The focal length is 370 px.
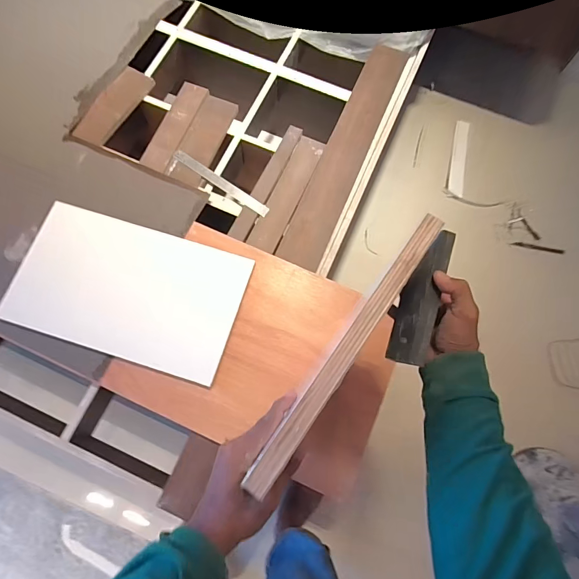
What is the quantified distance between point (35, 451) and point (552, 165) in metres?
2.125

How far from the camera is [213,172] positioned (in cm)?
103.5

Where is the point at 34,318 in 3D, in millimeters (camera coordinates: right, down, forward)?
(-637, 71, 917)

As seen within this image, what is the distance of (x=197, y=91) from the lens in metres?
1.089

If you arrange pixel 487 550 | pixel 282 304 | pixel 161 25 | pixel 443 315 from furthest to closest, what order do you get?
pixel 161 25 > pixel 282 304 > pixel 443 315 > pixel 487 550

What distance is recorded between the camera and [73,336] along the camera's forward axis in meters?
0.942

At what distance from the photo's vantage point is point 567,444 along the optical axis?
4.003ft

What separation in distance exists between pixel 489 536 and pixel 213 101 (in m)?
1.150

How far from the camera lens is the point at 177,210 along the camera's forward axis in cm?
98.6

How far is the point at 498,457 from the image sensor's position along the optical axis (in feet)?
1.171

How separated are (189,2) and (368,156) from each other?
2.538 ft

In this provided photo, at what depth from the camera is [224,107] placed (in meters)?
1.084

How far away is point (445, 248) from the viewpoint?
466 mm

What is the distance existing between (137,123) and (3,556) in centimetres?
131.3

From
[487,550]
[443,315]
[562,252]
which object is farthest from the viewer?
[562,252]

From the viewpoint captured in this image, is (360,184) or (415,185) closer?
(360,184)

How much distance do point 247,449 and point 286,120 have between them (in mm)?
1276

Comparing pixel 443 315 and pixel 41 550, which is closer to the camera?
pixel 443 315

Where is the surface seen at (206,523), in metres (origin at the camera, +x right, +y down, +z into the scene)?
(-0.082, 0.233, 0.365)

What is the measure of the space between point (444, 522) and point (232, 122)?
1.097 meters

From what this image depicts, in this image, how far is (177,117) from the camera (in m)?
1.072

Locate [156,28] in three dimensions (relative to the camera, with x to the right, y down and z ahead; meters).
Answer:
(-0.424, -0.830, 1.168)

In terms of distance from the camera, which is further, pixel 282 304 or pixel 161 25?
pixel 161 25
